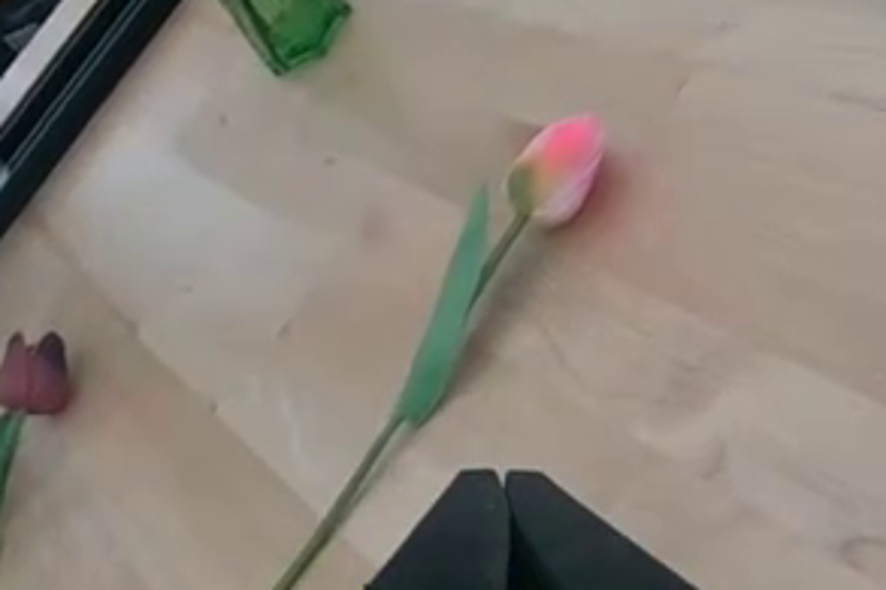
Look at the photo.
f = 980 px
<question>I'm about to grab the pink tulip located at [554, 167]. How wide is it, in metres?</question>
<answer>0.031 m</answer>
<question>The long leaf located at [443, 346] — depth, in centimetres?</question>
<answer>39.3 cm</answer>
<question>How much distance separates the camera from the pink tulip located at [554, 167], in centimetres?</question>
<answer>37.9 cm</answer>
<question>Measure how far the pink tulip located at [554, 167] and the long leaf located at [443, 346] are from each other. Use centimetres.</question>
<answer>8.3 cm</answer>
